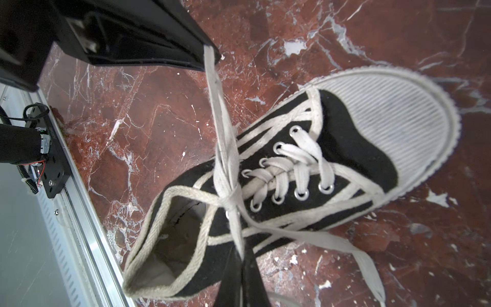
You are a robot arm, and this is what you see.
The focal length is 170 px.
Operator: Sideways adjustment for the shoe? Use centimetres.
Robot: 7.7 to the right
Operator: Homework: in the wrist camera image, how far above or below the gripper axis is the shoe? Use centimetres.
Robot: 4.9 up
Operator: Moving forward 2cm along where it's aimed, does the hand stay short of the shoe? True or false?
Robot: True
